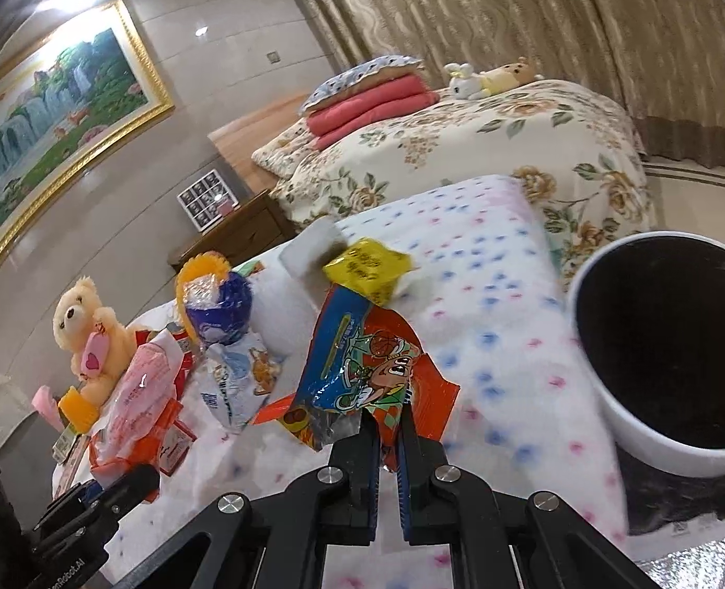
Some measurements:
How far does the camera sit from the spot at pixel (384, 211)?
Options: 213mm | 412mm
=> 412mm
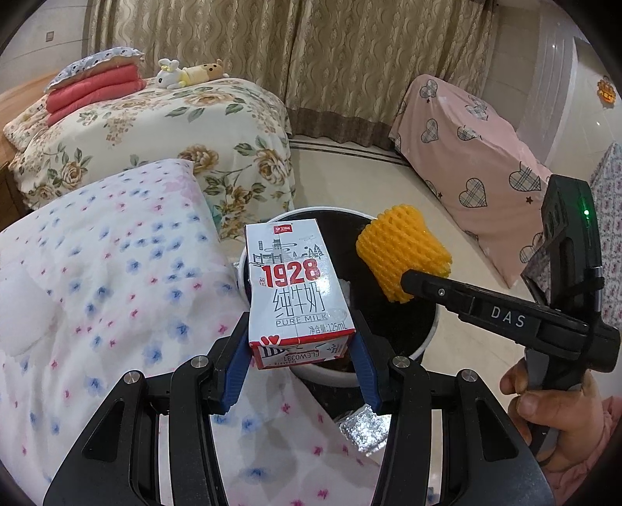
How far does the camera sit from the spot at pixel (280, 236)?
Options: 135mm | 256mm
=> 135mm
